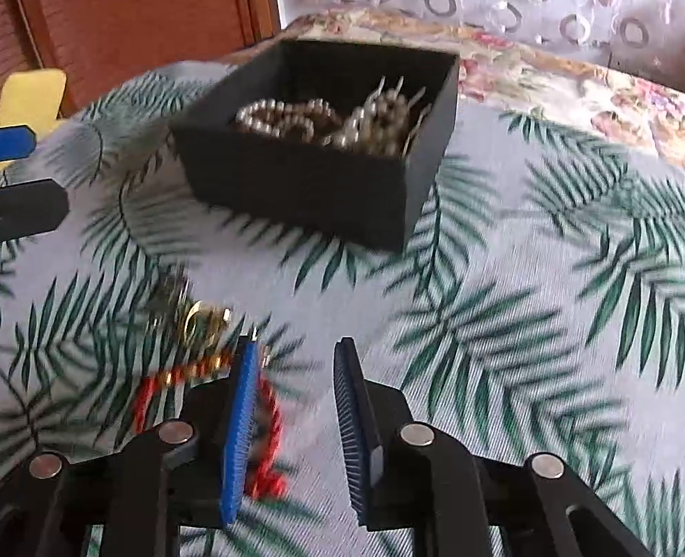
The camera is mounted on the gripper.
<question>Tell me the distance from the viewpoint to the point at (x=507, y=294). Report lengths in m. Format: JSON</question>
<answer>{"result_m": 0.185}</answer>
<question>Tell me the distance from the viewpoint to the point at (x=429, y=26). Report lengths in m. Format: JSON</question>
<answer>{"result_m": 1.209}</answer>
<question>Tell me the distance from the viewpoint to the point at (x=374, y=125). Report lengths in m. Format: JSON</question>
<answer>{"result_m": 0.220}</answer>
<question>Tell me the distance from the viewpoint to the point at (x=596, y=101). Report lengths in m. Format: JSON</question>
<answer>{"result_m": 0.890}</answer>
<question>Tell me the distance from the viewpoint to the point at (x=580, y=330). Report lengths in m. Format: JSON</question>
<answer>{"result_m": 0.169}</answer>
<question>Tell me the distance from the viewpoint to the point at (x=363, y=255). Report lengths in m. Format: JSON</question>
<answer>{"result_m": 0.206}</answer>
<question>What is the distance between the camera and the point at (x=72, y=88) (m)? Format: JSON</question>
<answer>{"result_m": 0.751}</answer>
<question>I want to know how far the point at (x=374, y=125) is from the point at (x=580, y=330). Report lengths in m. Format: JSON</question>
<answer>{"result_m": 0.147}</answer>
